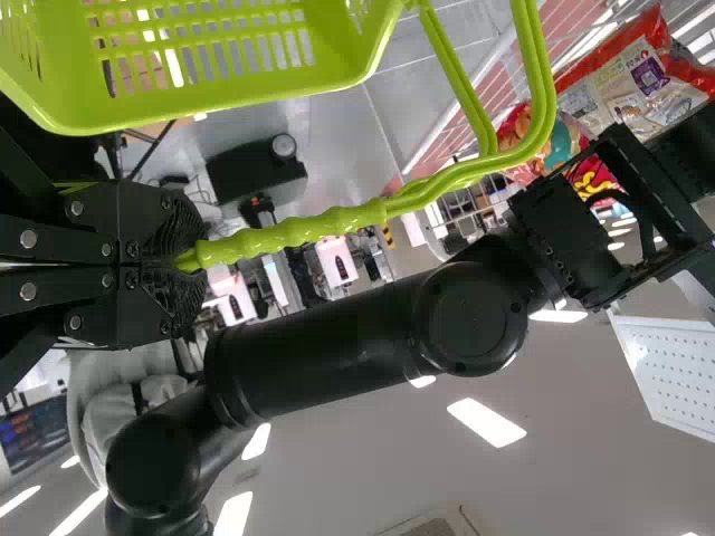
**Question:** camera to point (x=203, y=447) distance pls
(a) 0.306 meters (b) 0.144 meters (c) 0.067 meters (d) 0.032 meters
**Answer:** a

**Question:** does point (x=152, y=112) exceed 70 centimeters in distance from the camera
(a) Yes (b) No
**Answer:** b

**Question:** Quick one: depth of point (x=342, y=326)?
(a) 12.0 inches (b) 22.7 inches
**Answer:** a

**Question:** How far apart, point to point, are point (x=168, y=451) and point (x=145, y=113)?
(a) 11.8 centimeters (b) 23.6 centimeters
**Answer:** b

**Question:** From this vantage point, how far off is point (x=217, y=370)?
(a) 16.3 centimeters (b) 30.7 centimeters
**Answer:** b

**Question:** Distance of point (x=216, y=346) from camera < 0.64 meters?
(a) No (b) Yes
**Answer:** b

